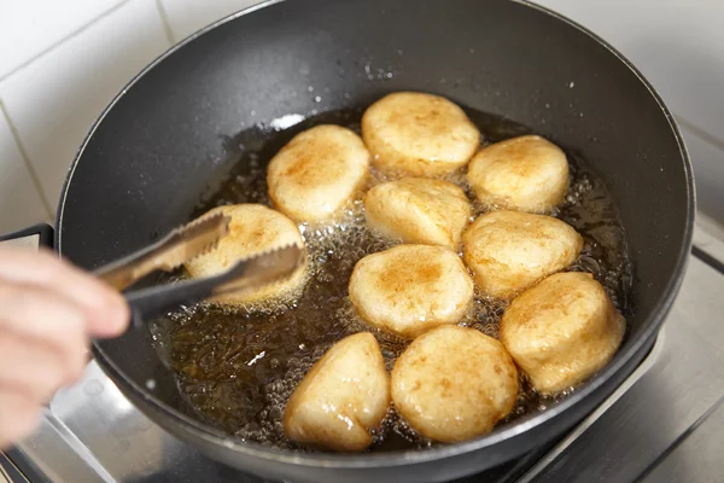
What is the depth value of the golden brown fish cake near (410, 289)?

56.3 centimeters

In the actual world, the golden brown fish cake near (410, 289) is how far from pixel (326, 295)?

5.2 centimeters

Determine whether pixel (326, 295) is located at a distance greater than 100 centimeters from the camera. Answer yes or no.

no

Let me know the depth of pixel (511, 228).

58.4 centimeters

